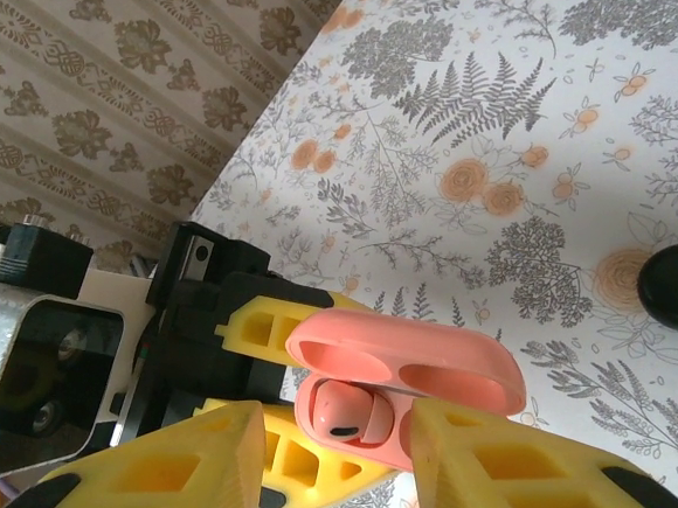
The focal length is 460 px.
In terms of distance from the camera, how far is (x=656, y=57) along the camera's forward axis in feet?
1.03

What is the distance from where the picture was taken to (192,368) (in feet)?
0.52

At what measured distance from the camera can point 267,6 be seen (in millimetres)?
641

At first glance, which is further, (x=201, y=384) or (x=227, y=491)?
(x=201, y=384)

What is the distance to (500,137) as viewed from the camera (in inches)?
14.56

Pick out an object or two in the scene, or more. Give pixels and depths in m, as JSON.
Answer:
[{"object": "black disc", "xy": [673, 287], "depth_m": 0.241}]

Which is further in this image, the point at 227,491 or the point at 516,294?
the point at 516,294

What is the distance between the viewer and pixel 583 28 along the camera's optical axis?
1.185 ft

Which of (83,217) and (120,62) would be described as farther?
(83,217)

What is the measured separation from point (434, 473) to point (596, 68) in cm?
36.4

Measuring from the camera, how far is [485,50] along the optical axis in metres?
0.42

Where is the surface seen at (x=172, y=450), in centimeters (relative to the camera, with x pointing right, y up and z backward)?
(-2.6, -3.1, -7.1)

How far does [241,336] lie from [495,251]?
0.781 ft

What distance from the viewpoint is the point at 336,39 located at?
588 mm

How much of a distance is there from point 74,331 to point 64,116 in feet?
1.86

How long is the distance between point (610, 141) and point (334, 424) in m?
0.30

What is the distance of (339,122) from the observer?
1.681ft

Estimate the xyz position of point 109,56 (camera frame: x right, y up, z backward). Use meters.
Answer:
(-0.293, 0.252, -0.567)
